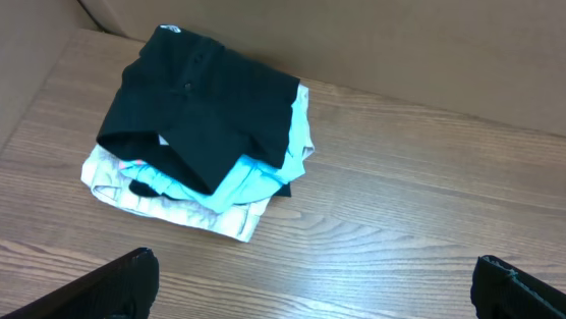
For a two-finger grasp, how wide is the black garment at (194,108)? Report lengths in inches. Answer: 8.1 in
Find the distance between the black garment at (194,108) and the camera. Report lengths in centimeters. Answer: 37.1 cm
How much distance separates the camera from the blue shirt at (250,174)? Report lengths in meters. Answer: 0.420 m
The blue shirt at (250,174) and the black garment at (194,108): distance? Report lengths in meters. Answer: 0.106 m
